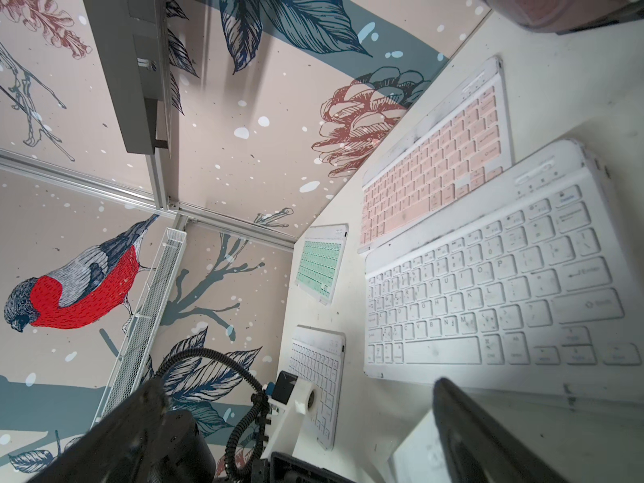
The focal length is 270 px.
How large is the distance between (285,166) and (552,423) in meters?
0.572

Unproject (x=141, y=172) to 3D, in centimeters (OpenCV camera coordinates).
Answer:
(-48.1, -17.2, 67.5)

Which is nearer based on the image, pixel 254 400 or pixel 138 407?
pixel 138 407

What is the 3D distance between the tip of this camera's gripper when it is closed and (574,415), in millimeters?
182

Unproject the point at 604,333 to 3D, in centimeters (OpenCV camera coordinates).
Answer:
(15.3, 4.7, 16.5)

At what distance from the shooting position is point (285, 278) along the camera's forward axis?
884 millimetres

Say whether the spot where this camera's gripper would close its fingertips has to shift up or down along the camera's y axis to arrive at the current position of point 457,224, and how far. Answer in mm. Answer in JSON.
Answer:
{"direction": "up", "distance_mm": 65}

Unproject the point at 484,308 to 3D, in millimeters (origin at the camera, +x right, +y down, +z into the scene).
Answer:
(129, 50, 232)

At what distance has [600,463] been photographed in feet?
0.535

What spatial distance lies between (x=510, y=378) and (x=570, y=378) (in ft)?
0.120

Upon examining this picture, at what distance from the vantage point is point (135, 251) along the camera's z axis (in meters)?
0.719

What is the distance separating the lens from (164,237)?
694 millimetres

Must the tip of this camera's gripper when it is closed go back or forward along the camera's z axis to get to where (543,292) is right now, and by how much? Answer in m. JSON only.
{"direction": "forward", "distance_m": 0.101}

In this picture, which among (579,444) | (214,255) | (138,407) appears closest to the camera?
(138,407)

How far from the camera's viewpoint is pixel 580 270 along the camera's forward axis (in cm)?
18.2

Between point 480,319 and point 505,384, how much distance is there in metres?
0.043

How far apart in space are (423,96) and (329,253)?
30.0cm

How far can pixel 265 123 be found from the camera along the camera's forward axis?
1.747ft

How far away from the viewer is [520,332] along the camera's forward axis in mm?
204

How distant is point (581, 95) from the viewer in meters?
0.219

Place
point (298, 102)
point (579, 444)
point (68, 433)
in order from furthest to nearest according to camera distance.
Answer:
point (68, 433), point (298, 102), point (579, 444)

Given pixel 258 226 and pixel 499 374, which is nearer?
pixel 499 374

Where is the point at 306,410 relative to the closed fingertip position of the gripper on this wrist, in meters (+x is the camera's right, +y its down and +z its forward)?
(-0.010, 0.121, 0.199)

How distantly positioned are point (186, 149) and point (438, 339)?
0.621 m

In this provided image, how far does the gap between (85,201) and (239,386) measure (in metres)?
0.647

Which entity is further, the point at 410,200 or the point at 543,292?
the point at 410,200

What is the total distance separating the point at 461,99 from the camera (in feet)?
1.058
